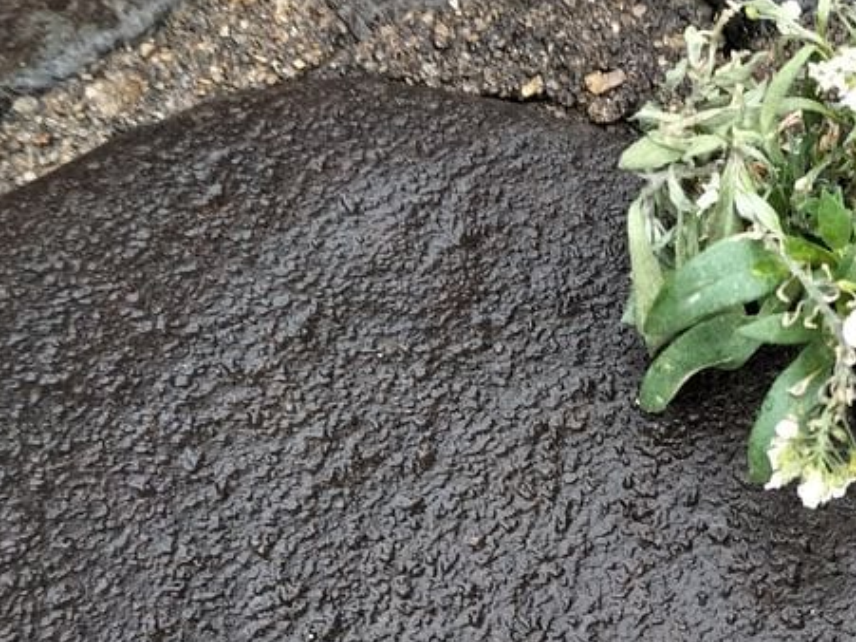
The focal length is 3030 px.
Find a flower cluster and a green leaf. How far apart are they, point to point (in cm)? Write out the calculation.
Flower cluster: pixel (828, 217), depth ≈ 65.8 cm
Green leaf: pixel (786, 401), depth ≈ 66.0 cm
Offset in the image plane ≈ 4.1 cm
Depth offset = 66.0 - 65.8 = 0.2 cm
Straight-line distance = sqrt(offset in the image plane^2 + depth offset^2) = sqrt(4.1^2 + 0.2^2) = 4.1 cm
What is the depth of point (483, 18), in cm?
76.8
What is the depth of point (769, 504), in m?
0.690
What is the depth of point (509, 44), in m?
0.766
